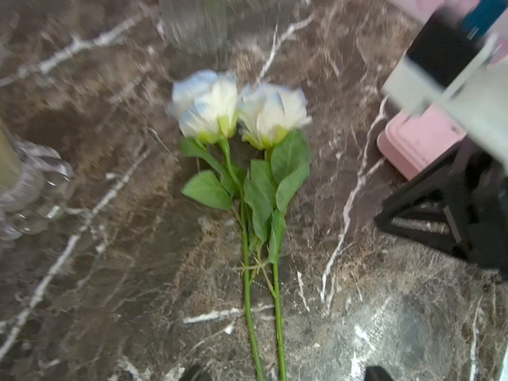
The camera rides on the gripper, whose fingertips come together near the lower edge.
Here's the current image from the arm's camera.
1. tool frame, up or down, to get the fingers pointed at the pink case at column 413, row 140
Up.
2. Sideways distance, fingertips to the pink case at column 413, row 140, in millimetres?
151 millimetres right.
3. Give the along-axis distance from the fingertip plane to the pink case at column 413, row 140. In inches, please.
10.1 inches.
